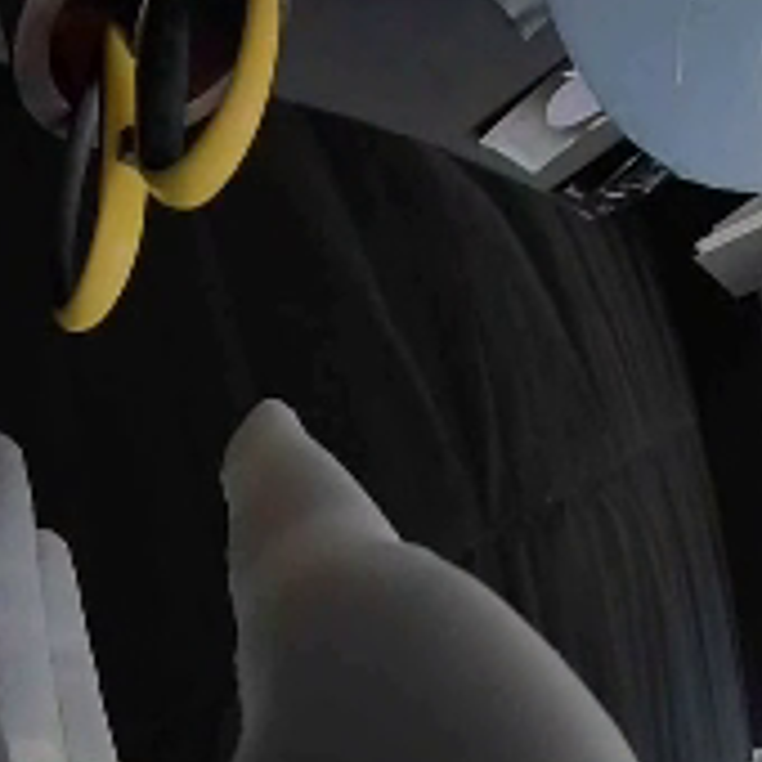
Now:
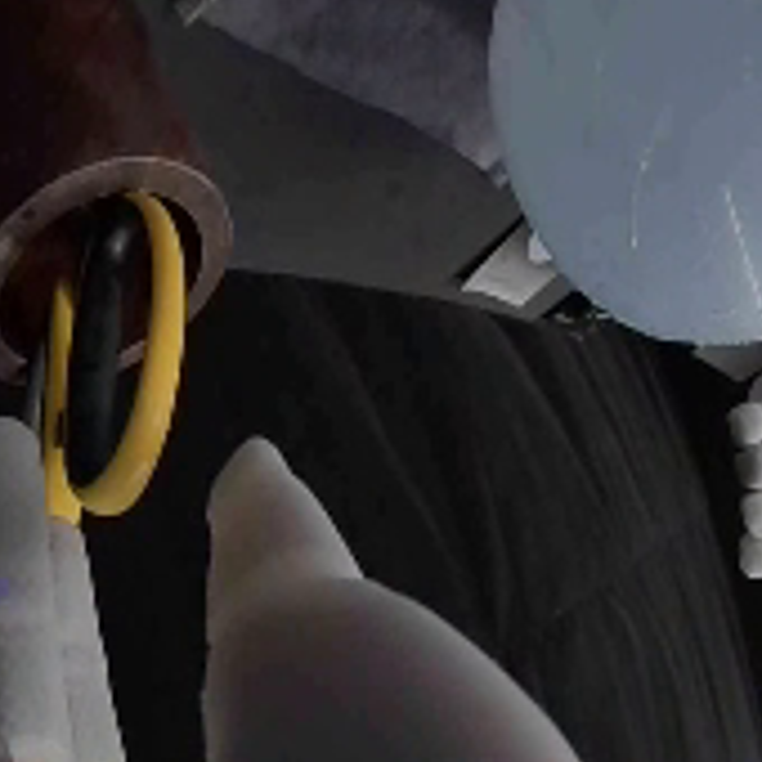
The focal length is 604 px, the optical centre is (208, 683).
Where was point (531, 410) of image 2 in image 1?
[529, 297]
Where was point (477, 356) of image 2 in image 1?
[478, 232]
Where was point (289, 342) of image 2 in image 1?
[289, 202]
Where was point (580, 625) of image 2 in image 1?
[570, 514]
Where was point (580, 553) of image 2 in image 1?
[572, 444]
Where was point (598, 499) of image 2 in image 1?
[591, 394]
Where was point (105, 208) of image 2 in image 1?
out of view
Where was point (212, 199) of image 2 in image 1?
out of view
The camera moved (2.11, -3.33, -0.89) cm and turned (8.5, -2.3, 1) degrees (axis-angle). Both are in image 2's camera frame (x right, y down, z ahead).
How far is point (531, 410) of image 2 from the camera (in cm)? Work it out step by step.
Match in image 1: (529, 297)
Lens distortion: too large to triangulate
Depth by eye ≈ 120.7 cm
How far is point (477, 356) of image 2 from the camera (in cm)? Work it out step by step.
Match in image 1: (478, 232)
Lens distortion: too large to triangulate
Depth by eye ≈ 112.6 cm
